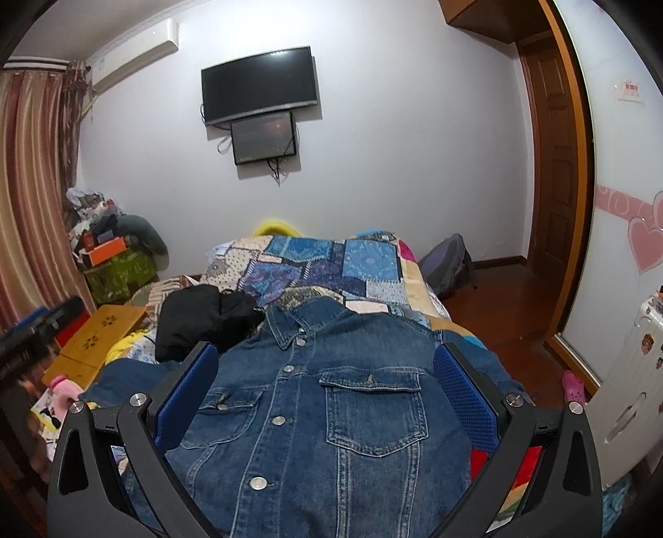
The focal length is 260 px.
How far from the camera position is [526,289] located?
1.46 meters

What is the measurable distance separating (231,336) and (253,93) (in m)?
1.42

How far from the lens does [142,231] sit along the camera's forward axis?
1.39 m

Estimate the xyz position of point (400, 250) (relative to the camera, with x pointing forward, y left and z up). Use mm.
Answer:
(936, -292, 89)

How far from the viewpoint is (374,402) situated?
26.9cm

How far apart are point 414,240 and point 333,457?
169.5cm

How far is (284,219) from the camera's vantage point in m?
1.62

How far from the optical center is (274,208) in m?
1.59

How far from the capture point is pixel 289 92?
1228 millimetres

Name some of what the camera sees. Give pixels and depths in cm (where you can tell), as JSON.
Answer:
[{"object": "backpack", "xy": [448, 264], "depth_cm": 146.6}, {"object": "blue denim jacket", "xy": [315, 406], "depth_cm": 28.4}, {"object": "black garment", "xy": [203, 318], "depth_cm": 53.6}, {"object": "white suitcase", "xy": [626, 397]}]

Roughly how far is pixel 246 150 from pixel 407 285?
3.967 feet

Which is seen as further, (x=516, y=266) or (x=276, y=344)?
(x=516, y=266)

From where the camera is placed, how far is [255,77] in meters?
1.17

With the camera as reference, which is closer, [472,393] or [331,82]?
[472,393]

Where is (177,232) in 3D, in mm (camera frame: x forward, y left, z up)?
(1593, 1045, 300)

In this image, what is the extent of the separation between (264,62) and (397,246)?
1.36 m

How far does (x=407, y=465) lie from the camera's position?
178 mm

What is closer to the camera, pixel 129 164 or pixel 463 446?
pixel 463 446
